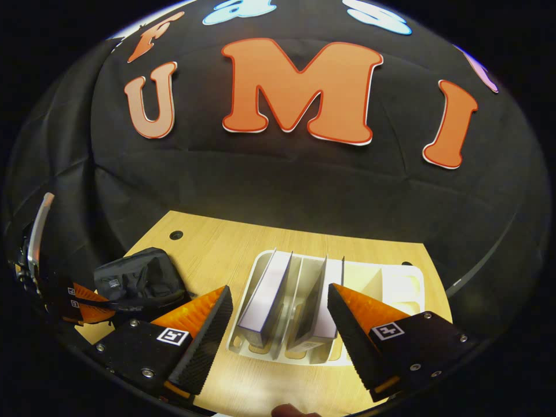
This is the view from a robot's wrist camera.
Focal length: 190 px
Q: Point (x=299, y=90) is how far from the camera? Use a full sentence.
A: Point (x=299, y=90) appears at a camera distance of 32.1 cm.
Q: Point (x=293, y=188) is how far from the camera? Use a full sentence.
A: Point (x=293, y=188) appears at a camera distance of 52.3 cm.
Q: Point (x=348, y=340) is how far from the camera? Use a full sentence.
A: Point (x=348, y=340) appears at a camera distance of 8.1 cm.
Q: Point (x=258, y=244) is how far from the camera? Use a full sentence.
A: Point (x=258, y=244) appears at a camera distance of 60.1 cm.
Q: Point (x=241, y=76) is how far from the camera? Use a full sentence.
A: Point (x=241, y=76) appears at a camera distance of 31.9 cm.
